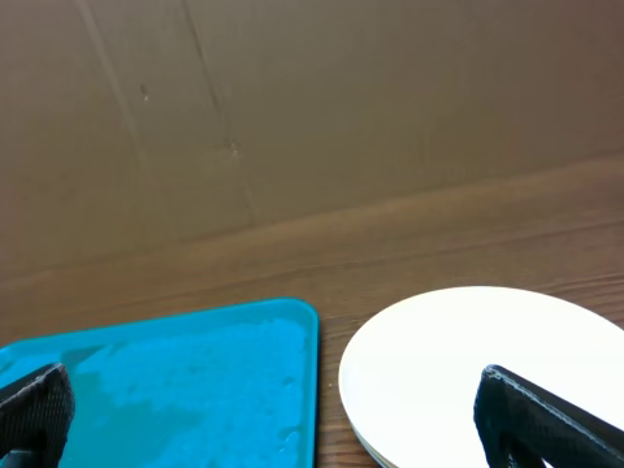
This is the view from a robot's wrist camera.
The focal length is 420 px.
[INFO] farther target (the spot at pixel x=199, y=315, the spot at pixel x=26, y=276): the spot at pixel x=26, y=276
[INFO] the spot at pixel x=622, y=82 distance from viewpoint: 21.3 inches
[INFO] distance camera to the spot at pixel x=480, y=358: 12.6 inches
